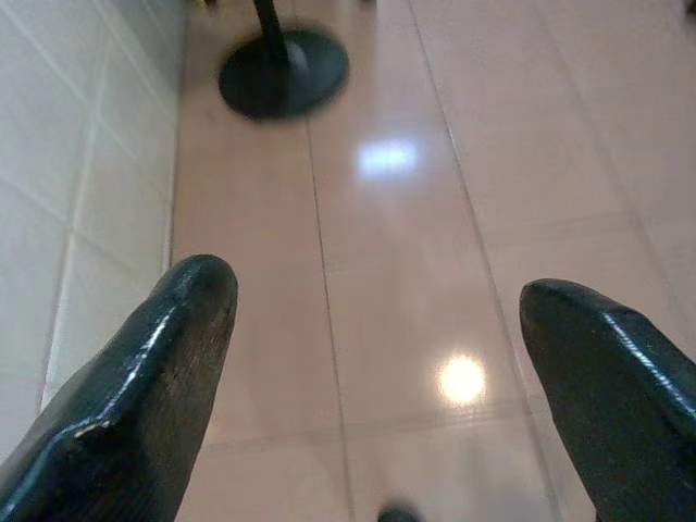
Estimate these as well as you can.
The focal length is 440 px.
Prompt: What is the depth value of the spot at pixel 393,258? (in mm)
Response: 824mm

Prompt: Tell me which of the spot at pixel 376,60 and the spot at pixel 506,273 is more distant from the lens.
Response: The spot at pixel 376,60

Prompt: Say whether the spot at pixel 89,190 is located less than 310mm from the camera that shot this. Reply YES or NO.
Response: NO

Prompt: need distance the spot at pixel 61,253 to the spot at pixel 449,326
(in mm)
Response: 576mm

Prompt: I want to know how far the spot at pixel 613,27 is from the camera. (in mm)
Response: 1003mm

